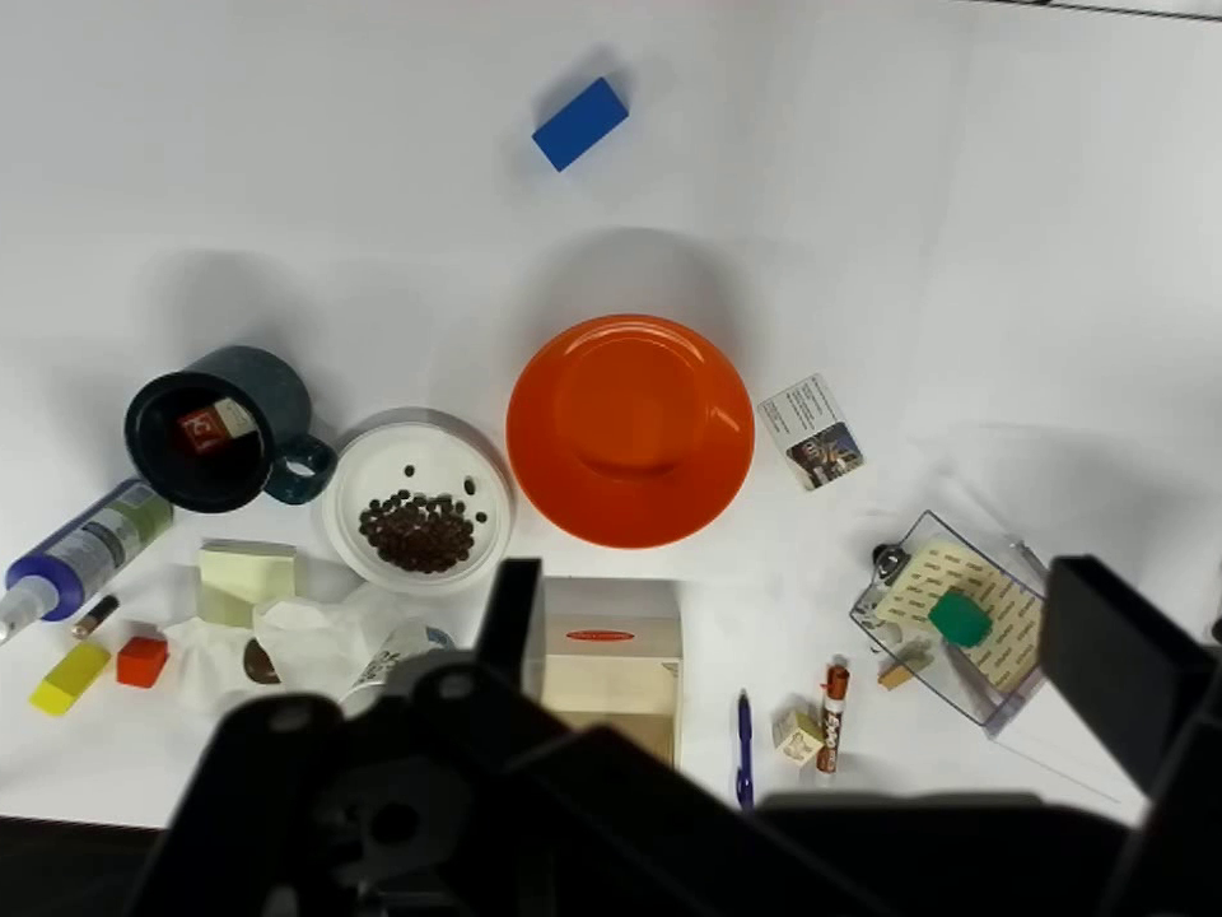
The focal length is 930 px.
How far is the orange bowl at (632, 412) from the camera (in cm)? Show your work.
True size ~ 17.5 cm
Edge pixels: (507, 431), (752, 431)
Apparent size = 752 - 507 = 245 px
Distance from the camera = focal length * true size / apparent size = 930 * 17.5 / 245 = 66.4 cm
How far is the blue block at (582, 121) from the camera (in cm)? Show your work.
True size ~ 5.6 cm
Edge pixels: (545, 153), (615, 95)
Apparent size = sqrt((615 - 545)**2 + (153 - 95)**2) = 91 px
Distance from the camera = focal length * true size / apparent size = 930 * 5.6 / 91 = 57.2 cm
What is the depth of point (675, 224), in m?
0.64
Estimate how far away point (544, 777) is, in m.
0.09
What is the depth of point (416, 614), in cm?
79.3
